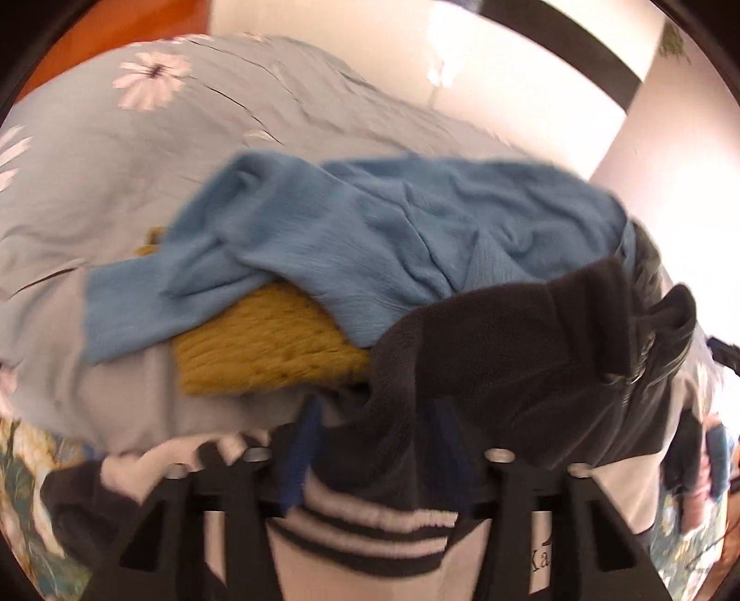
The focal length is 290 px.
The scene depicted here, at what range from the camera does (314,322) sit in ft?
0.48

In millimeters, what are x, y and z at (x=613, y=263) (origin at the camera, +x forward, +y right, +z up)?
(120, 141, 34)

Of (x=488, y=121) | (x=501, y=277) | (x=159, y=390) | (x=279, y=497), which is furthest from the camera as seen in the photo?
(x=488, y=121)

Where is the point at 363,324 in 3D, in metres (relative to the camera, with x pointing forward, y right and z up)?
(0.148, -0.006, -0.002)

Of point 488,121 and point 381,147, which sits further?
point 488,121

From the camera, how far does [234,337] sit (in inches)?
5.55

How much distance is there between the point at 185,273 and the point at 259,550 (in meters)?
0.16

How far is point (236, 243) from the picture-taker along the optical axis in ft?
0.49

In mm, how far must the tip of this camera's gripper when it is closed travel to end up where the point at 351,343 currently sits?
31

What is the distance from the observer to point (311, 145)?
1.260ft

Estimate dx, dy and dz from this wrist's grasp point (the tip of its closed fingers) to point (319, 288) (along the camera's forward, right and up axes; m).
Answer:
(0.015, -0.028, 0.052)

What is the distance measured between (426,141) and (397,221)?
0.53m

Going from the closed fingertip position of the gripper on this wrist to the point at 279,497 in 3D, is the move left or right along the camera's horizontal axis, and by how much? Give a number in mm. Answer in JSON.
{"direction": "left", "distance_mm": 23}

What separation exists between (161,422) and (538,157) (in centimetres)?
145.2

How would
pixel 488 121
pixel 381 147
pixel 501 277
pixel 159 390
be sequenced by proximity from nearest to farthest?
1. pixel 159 390
2. pixel 501 277
3. pixel 381 147
4. pixel 488 121

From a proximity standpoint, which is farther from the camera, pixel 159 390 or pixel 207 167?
pixel 207 167

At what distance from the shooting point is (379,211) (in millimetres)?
174

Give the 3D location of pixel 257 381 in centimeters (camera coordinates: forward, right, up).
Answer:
(13.4, -6.0, -3.1)

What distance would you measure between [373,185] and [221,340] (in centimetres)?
14.1

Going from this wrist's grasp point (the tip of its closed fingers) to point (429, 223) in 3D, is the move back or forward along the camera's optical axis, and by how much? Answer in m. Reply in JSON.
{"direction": "forward", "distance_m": 0.057}

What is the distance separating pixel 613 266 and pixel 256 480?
0.642 feet

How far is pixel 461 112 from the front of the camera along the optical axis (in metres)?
0.92

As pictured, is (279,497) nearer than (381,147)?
Yes

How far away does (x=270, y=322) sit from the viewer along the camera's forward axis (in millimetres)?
145

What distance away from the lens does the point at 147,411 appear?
0.420 feet

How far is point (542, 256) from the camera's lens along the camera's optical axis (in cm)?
19.1

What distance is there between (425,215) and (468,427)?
153 mm
